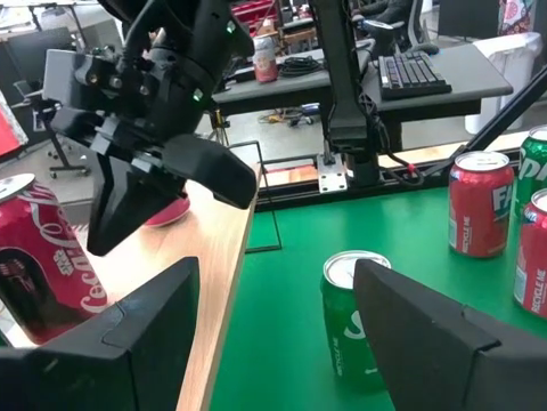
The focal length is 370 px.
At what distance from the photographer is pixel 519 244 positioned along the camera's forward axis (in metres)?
0.383

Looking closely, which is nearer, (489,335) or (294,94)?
(489,335)

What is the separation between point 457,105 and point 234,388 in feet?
2.665

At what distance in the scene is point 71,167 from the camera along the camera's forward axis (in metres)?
3.799

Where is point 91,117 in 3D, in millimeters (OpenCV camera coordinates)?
(-150, -73, 292)

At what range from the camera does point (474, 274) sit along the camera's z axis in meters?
0.462

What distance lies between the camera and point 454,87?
0.927 meters

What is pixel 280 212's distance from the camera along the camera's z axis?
687 mm

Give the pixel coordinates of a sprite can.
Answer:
(354, 314)

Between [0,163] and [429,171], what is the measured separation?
213.17 inches

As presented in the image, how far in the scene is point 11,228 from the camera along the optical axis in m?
0.221

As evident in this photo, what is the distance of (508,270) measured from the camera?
1.499 feet

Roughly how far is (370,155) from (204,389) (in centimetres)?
53.1

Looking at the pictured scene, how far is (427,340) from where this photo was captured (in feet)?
0.239

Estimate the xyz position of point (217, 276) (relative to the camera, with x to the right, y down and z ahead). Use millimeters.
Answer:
(-49, 61, 311)

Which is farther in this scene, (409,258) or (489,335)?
(409,258)

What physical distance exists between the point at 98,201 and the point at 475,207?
40.7 centimetres
